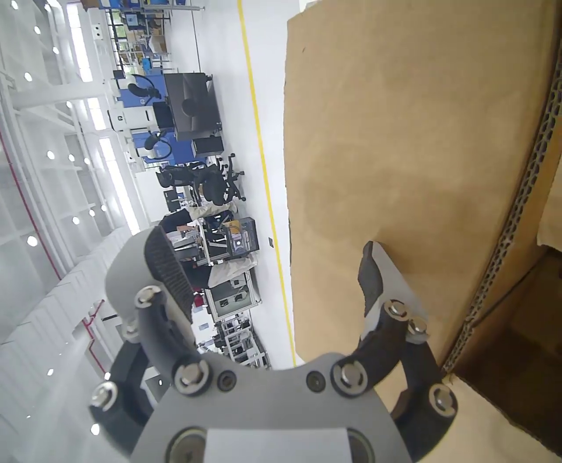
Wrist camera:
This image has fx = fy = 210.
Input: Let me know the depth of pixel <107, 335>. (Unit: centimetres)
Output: roughly 543.9 cm
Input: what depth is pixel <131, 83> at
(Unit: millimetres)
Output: roughly 2696 mm
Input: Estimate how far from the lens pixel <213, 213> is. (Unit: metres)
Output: roughly 3.364 m
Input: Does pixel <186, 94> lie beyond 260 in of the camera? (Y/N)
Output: N
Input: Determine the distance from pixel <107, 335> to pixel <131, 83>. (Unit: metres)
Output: roughly 6.128 m
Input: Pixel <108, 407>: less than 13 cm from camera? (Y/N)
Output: Y
